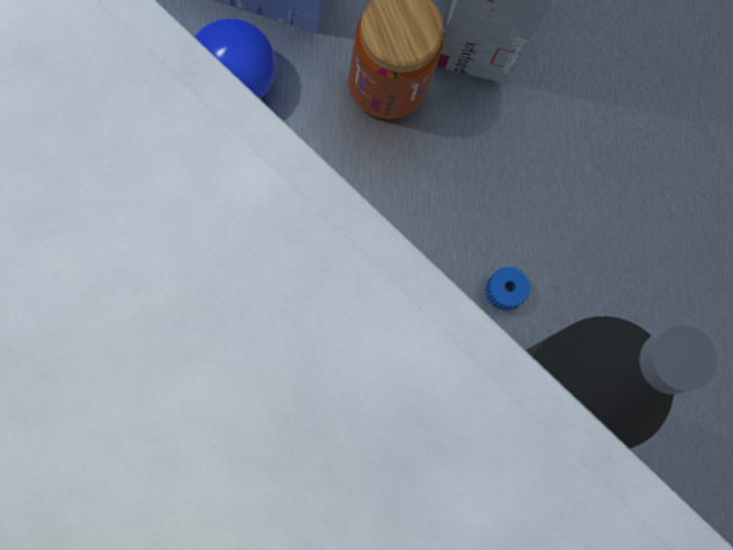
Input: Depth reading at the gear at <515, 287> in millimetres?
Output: Approximately 776 mm.
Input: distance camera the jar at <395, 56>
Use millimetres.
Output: Approximately 710 mm.
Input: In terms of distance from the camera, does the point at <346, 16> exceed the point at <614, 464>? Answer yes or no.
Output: Yes.
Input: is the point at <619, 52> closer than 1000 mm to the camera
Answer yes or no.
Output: Yes.
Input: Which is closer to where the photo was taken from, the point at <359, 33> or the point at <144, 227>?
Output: The point at <144, 227>.
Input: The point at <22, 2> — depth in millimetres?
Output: Approximately 264 mm.
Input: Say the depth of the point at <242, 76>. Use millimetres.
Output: Approximately 748 mm.
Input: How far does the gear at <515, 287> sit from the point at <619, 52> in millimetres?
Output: Approximately 215 mm.
